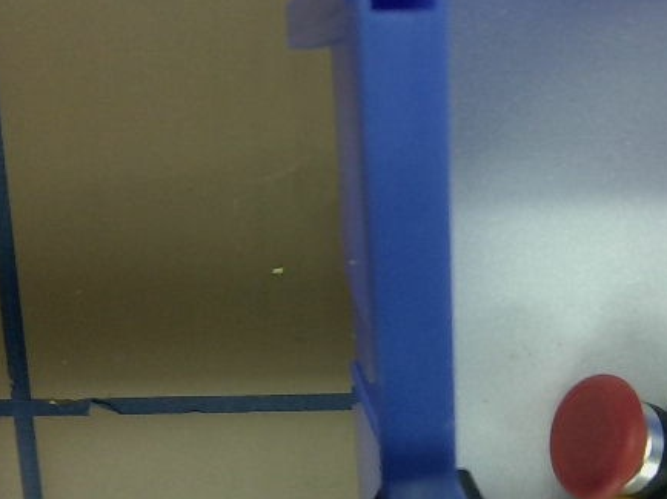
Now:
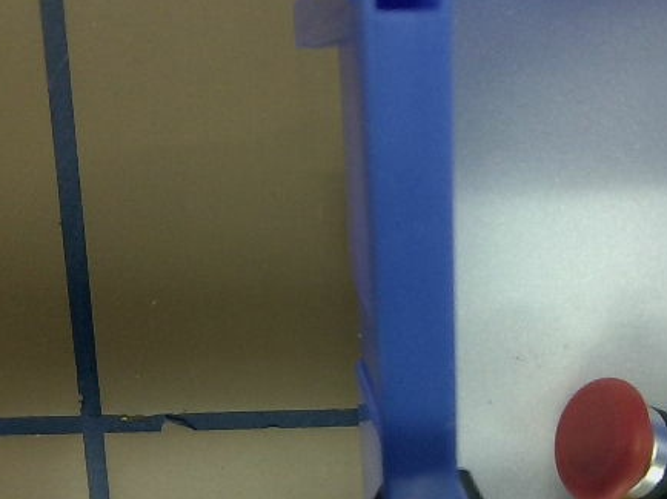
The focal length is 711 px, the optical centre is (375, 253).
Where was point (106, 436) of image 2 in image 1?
[36, 419]
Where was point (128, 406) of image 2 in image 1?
[55, 390]
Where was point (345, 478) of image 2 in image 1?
[266, 460]
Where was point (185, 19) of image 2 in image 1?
[103, 25]
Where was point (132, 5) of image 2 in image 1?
[53, 12]
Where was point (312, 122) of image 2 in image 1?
[226, 122]
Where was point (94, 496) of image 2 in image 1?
[25, 477]
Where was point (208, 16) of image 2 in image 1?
[125, 22]
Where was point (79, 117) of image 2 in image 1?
[4, 117]
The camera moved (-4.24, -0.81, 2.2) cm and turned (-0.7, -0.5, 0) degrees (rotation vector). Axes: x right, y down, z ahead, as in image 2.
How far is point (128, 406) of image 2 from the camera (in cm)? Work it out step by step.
Match in image 1: (55, 390)
Lens distortion: small
With the camera's turn undone = (55, 390) rotated by (0.7, 0.5, 0) degrees = (63, 381)
Shift in x = 63 − 128 = -65 px
Pixels from centre = 63 − 375 = -312 px
Depth = (focal length × move right − pixels from centre × move ahead) / shift = (711 × (-4.24) − (-312) × 2.2) / (-65) = (-3014.64 − (-686.4)) / (-65) = -2328.24 / (-65) = 35.8 cm
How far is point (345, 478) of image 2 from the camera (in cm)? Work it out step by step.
Match in image 1: (266, 460)
Lens distortion: small
With the camera's turn undone = (266, 460) rotated by (0.7, 0.5, 0) degrees = (273, 450)
Shift in x = 273 − 345 = -72 px
Pixels from centre = 273 − 375 = -102 px
Depth = (focal length × move right − pixels from centre × move ahead) / shift = (711 × (-4.24) − (-102) × 2.2) / (-72) = (-3014.64 − (-224.4)) / (-72) = -2790.24 / (-72) = 38.8 cm
